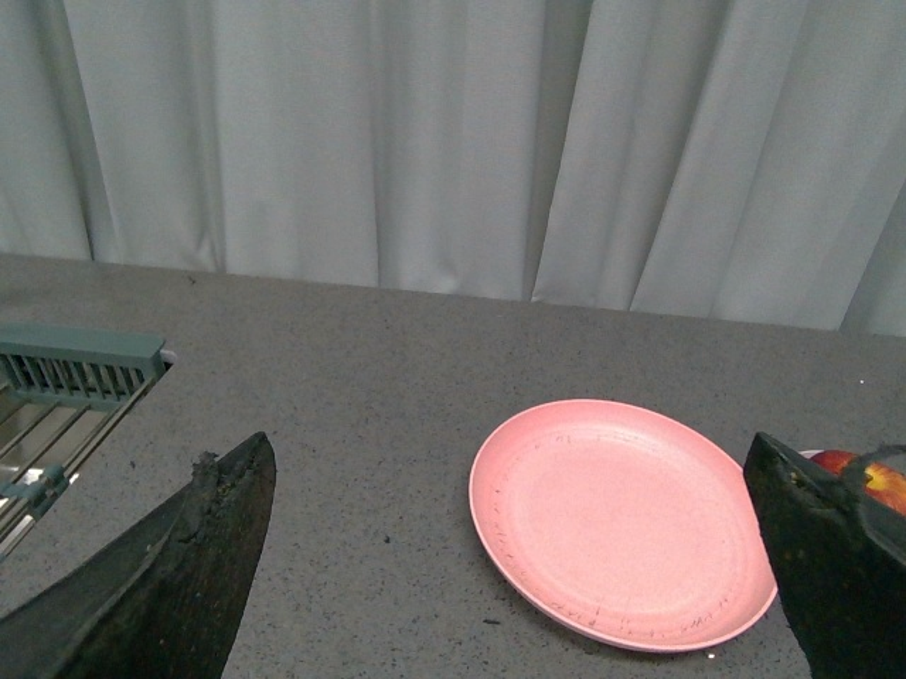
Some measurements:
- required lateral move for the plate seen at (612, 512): right
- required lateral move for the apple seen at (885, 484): right
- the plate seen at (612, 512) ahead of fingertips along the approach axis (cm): 23.5
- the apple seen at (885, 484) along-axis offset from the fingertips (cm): 20.5
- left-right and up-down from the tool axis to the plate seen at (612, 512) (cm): right 11.4 and down 26.3
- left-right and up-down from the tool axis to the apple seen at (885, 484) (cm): right 28.6 and down 20.5
